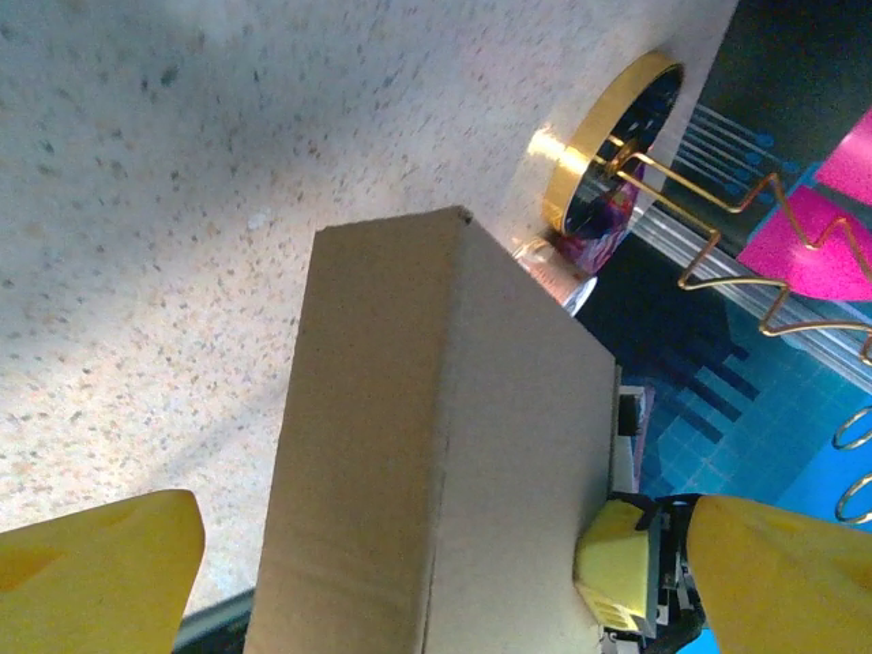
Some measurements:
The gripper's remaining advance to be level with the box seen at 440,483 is 0.5 inches.
